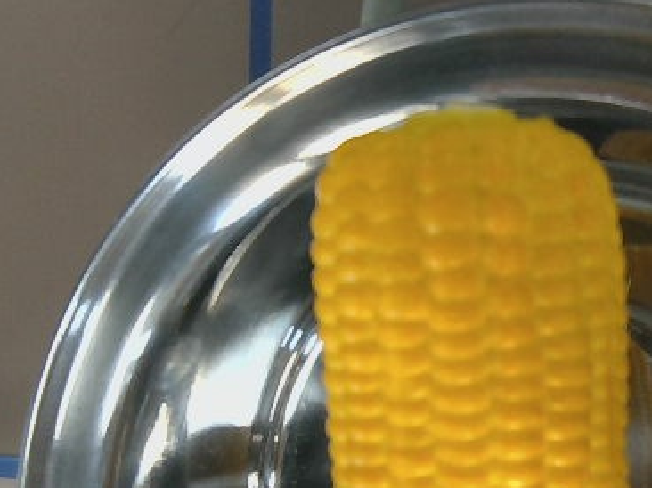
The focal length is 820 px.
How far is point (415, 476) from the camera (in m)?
0.137
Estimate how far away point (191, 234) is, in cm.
20.3
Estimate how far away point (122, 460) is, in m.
0.217
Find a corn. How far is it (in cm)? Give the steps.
Position in the image: (469, 268)
Opposite edges: (330, 438), (624, 435)
Apparent size = sqrt((624 - 330)^2 + (438 - 435)^2) = 294 px
Actual size: about 5.0 cm
Distance = focal length * actual size / apparent size = 820 * 5.0 / 294 = 13.9 cm
